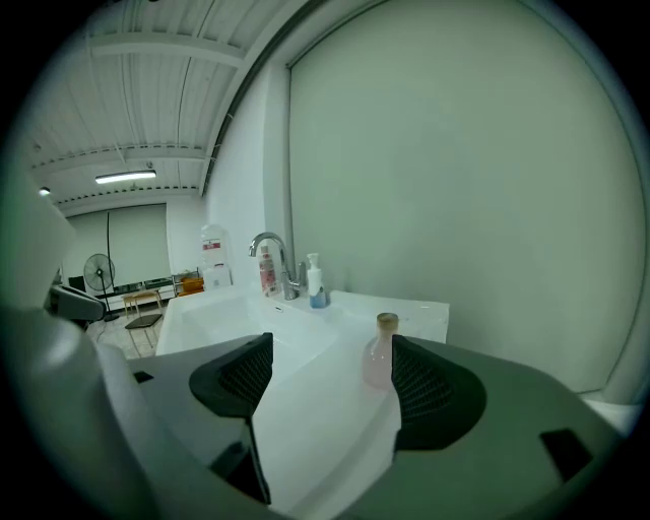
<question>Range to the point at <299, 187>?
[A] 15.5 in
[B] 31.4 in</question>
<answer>B</answer>
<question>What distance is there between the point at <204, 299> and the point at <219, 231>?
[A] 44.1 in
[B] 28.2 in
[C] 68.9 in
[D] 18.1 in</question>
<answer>A</answer>
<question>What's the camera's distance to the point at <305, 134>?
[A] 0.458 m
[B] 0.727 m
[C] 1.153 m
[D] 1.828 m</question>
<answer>B</answer>
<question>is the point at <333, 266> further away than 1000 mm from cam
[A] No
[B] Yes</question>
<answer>A</answer>
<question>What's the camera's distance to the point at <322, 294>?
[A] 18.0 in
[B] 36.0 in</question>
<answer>A</answer>
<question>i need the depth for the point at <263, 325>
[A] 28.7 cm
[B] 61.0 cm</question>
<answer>B</answer>
